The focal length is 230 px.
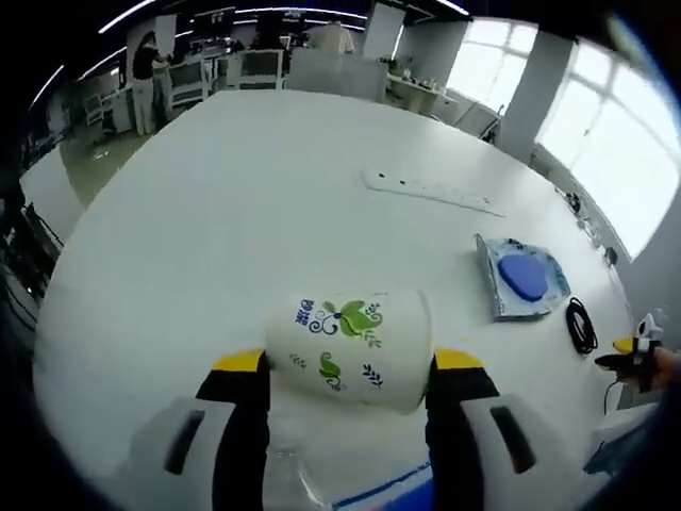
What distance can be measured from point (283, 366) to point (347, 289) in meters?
0.100

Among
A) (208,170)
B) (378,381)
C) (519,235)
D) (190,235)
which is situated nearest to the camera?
(378,381)

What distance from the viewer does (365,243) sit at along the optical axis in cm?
23.0

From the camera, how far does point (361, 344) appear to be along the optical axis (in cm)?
9.4

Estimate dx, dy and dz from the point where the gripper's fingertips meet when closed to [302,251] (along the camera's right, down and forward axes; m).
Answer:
(-0.040, -0.052, 0.081)

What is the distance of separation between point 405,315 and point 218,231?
190 millimetres

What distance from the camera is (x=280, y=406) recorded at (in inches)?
4.73

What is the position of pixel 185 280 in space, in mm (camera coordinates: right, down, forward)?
(-141, 24, 157)

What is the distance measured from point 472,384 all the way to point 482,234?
28.8 centimetres

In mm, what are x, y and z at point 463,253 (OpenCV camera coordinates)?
(145, 1, 257)

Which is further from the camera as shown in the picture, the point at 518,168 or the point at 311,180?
the point at 518,168

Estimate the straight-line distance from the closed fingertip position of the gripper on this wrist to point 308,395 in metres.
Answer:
0.053

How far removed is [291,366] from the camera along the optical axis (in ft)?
0.329

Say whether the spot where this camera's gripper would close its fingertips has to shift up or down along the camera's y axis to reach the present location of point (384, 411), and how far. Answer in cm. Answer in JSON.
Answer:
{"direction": "down", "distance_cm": 6.4}

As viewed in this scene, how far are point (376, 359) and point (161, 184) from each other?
333mm

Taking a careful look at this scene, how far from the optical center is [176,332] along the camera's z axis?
0.128m

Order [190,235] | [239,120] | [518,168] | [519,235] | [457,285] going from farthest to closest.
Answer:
[518,168] > [239,120] > [519,235] > [457,285] > [190,235]

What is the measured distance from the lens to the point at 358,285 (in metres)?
0.196

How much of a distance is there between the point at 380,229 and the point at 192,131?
43.1cm

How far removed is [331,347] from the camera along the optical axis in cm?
9.7

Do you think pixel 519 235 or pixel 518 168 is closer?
pixel 519 235

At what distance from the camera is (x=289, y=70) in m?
0.685

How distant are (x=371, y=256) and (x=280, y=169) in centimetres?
17.5

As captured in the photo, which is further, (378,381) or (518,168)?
(518,168)

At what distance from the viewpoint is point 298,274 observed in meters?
0.190

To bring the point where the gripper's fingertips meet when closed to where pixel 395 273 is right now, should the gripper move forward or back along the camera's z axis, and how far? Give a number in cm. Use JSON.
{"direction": "forward", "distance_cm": 8.9}

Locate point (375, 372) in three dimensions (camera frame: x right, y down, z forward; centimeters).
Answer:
(1.2, 5.3, 8.9)
